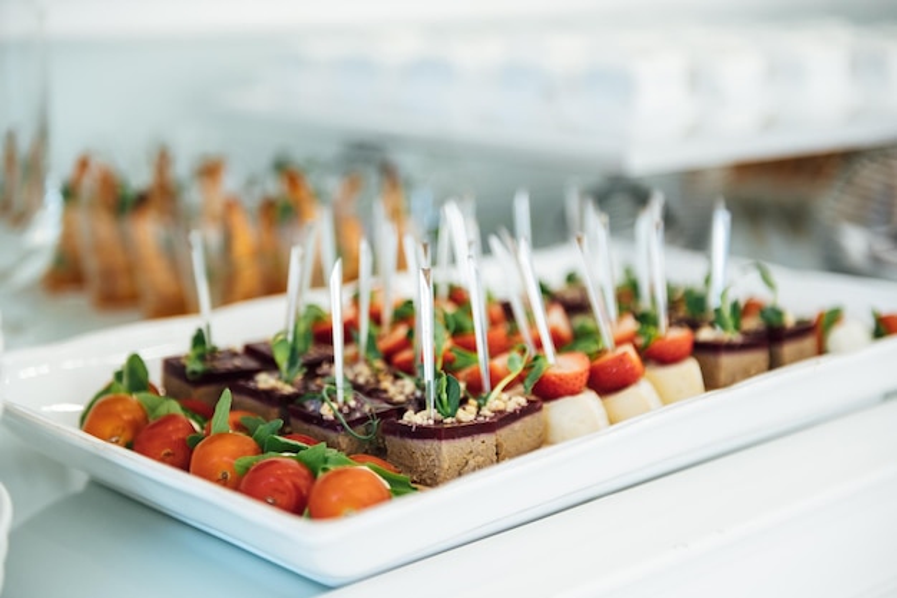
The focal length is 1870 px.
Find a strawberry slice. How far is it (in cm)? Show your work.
Pixel: (563, 376)
Opposite edges: (538, 396), (588, 357)
Span in the image = √((588 − 538)² + (396 − 357)²) = 63 px
True span ≈ 2.5 cm
Distance from the camera = focal length × true span ÷ span in the image = 1870 × 2.5 ÷ 63 = 74.2 cm
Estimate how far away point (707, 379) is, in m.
0.805
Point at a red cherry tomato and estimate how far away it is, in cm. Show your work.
Pixel: (346, 492)
Opposite edges: (308, 502), (384, 482)
Span in the image = √((384 − 308)² + (502 − 482)²) = 79 px
True span ≈ 2.6 cm
Distance from the camera = focal length × true span ÷ span in the image = 1870 × 2.6 ÷ 79 = 61.5 cm
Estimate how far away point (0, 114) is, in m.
0.921
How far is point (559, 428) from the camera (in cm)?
73.0
